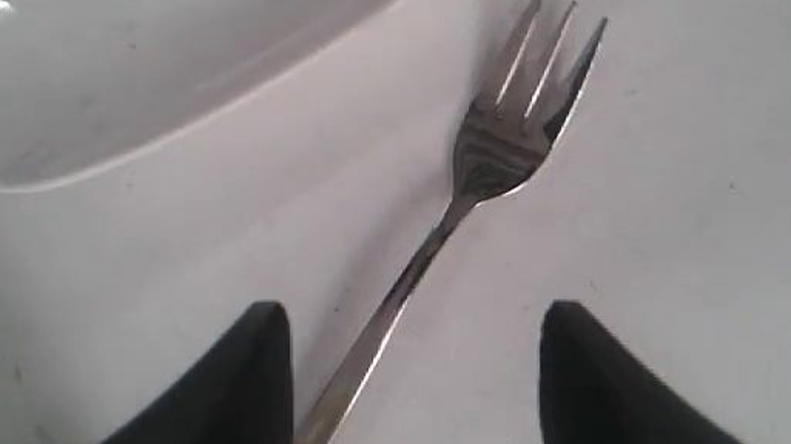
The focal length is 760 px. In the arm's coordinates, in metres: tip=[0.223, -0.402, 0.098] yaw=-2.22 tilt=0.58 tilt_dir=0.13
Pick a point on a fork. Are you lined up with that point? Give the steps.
Fork: at (508, 119)
Going straight down, the gripper lands at: (532, 297)
Error right in the image ~ -0.005 m
Error up in the image ~ 0.043 m
Image right, in the arm's axes = (cos(yaw), sin(yaw)) = (cos(-2.22), sin(-2.22)) = (-0.605, -0.797)
Image up, in the arm's axes = (-sin(yaw), cos(yaw)) = (0.797, -0.605)
Move = error right * image right + error up * image up = -0.005 * (-0.605, -0.797) + 0.043 * (0.797, -0.605) = (0.037, -0.022) m
Goal = tip + move = (0.223, -0.402) + (0.037, -0.022) = (0.260, -0.424) m
Length of the move = sqrt(0.037**2 + (-0.022)**2) = 0.043 m
Lined up (within 0.02 m)? 0.043 >= 0.02, so no
